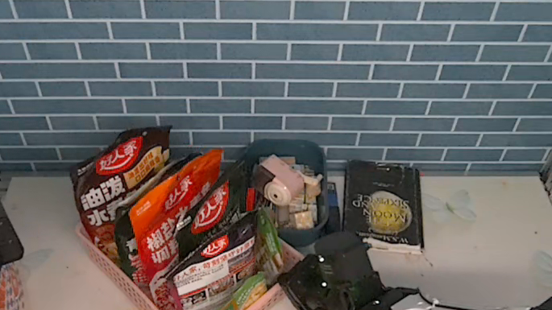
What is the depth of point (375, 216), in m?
1.147
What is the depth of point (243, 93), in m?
1.124
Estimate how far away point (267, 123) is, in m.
1.182
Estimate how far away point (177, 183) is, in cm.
88.2
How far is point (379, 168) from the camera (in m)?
1.231
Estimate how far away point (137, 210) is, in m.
0.830
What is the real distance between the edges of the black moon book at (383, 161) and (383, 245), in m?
0.210
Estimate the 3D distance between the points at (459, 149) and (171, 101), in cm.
59.9
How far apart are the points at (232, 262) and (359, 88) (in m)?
0.453
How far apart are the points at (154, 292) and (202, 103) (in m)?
0.390
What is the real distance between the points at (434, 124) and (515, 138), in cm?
17.9
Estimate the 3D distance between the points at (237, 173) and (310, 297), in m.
0.214
